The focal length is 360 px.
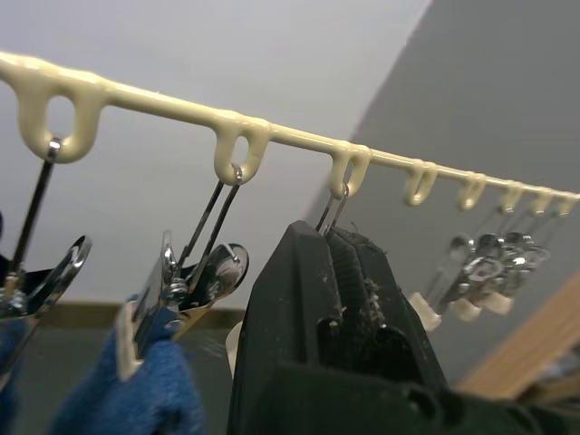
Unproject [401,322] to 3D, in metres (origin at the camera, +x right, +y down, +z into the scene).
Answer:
(0.021, 0.019, 0.066)

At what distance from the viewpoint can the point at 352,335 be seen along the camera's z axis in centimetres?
6.7

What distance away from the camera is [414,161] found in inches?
5.87

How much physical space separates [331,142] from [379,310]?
0.222 feet

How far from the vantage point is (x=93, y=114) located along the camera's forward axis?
0.308ft

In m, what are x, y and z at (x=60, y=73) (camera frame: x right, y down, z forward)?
(-0.050, -0.031, 0.077)

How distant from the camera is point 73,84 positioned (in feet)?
0.263

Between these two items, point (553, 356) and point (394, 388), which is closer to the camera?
point (394, 388)

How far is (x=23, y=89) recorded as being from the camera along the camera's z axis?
8.1 cm

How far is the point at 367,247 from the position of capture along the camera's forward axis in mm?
83

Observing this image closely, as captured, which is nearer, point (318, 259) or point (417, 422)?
point (417, 422)

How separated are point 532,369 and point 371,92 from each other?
70.3 cm

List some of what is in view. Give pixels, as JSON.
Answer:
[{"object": "blue sock", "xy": [154, 391]}]

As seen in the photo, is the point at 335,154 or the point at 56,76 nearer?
the point at 56,76

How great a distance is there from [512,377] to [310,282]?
487 mm

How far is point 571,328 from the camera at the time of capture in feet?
1.280

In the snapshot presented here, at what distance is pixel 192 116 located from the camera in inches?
3.84

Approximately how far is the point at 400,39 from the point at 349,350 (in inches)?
37.36
